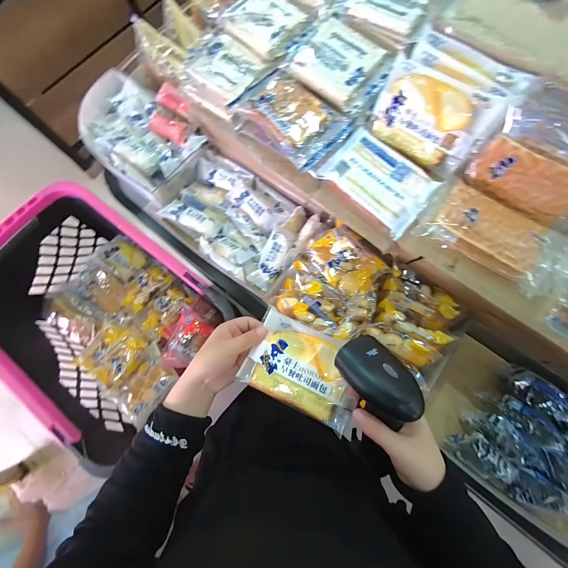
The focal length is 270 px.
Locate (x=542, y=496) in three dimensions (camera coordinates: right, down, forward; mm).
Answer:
(377, 310, 387)

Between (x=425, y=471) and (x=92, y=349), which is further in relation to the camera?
(x=92, y=349)

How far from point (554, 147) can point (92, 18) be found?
1.689 metres

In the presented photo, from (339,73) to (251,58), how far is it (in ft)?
0.474

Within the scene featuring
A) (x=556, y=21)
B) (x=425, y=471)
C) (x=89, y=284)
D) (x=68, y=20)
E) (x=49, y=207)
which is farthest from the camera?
(x=68, y=20)

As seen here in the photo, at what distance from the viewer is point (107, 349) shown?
0.635 m

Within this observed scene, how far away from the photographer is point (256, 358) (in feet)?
1.100

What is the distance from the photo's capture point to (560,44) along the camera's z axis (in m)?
0.323

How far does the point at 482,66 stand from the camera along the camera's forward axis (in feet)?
1.071

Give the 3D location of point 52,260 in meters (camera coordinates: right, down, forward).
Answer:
(-0.611, -0.062, 0.699)

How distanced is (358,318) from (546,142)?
0.326m

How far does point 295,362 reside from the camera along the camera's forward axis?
1.074ft

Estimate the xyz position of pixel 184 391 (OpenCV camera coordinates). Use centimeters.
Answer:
(-11.8, 12.9, 31.7)

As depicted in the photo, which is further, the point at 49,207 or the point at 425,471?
the point at 49,207

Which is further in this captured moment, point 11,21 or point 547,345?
point 11,21

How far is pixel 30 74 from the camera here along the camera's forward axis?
1077 mm

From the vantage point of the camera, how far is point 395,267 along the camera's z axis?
0.460m

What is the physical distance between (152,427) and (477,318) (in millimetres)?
487

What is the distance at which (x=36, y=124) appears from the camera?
1.222 metres

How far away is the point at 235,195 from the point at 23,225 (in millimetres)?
496

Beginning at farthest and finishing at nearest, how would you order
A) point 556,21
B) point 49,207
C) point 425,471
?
point 49,207, point 556,21, point 425,471

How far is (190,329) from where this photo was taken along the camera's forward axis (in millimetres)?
582

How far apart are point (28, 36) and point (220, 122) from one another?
125.5cm
